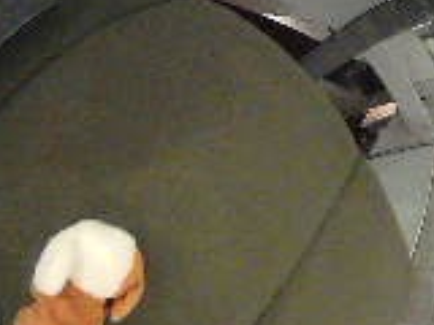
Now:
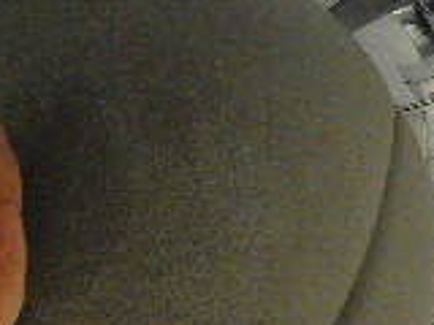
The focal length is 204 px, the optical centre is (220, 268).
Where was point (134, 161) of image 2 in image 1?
[171, 242]
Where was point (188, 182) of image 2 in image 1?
[189, 249]
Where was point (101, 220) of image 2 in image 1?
[160, 262]
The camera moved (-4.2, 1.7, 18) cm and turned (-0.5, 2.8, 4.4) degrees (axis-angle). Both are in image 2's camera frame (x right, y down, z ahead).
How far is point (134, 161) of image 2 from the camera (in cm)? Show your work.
Match in image 1: (171, 242)
Lens distortion: too large to triangulate
Depth ≈ 8.0 cm
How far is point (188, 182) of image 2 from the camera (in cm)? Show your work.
Match in image 1: (189, 249)
Lens distortion: too large to triangulate
Depth ≈ 9.3 cm
